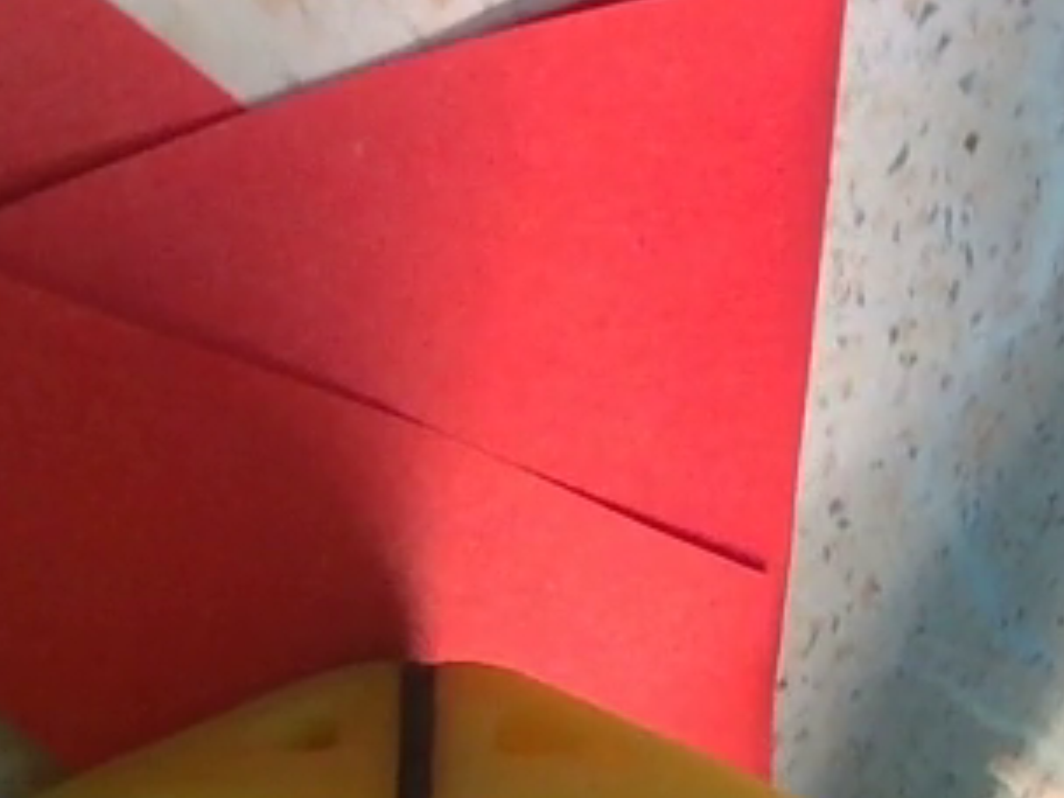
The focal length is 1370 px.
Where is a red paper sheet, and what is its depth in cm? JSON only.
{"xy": [138, 530], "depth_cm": 7.3}
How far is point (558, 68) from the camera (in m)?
0.08
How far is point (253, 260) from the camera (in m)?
0.07
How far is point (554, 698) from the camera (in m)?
0.08
